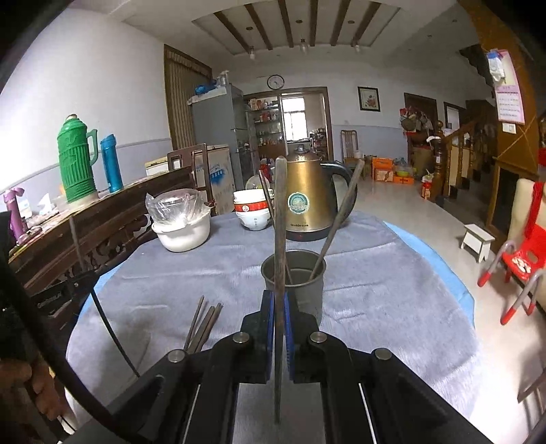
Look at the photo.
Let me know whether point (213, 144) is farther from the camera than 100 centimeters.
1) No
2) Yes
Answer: 2
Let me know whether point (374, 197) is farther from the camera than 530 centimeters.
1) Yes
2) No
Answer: 2
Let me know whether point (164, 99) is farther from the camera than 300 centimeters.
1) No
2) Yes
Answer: 1
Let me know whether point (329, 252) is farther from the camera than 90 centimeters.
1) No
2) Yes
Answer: 1
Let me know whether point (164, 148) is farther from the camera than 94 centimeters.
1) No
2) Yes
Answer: 2
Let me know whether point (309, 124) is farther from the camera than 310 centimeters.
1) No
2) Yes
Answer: 2
